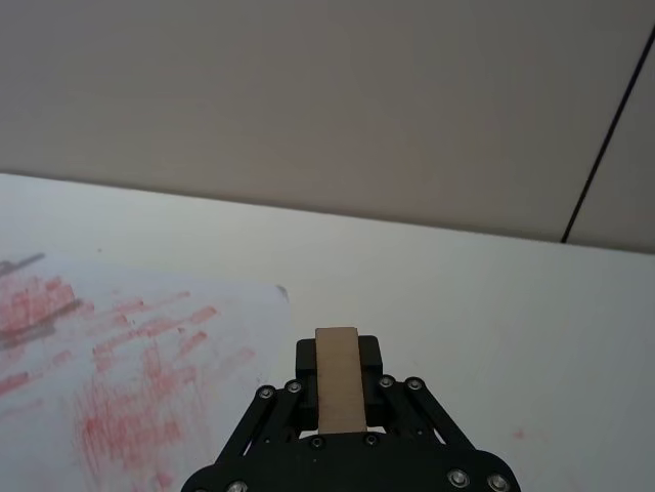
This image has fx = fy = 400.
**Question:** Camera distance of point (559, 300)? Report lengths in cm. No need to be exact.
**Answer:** 36

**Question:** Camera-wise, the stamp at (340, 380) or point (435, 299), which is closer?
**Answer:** stamp at (340, 380)

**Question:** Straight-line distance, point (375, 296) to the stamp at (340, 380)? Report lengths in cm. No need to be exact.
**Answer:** 21

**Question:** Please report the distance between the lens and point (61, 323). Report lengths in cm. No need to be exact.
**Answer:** 33

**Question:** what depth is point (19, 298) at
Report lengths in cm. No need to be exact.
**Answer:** 35

